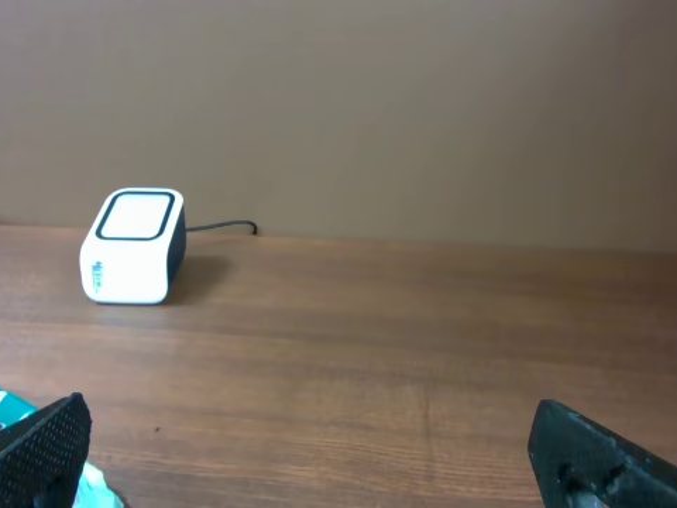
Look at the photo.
Prompt: Which of pixel x=93, y=369 or pixel x=72, y=253 is the shorter distance from the camera?
Response: Pixel x=93, y=369

Prompt: Between pixel x=628, y=122 and pixel x=93, y=369, what's the distance in metres? Round it.
Response: 0.64 meters

Prompt: Range to pixel x=628, y=122 in metres? Round it.
Response: 0.56 meters

Prompt: What is the depth value of pixel x=169, y=44 in metres? Round it.
Response: 0.53 meters

Prompt: In three-dimensional space, how far apart are pixel x=659, y=55 and pixel x=258, y=246 in metres? Round it.
Response: 0.52 meters

Prompt: Between pixel x=72, y=253 and pixel x=151, y=81, what's the distance in metres? Round it.
Response: 0.24 meters

Prompt: So how far away from us is pixel x=659, y=55 in this picture in metres? Round it.
Response: 0.53 meters

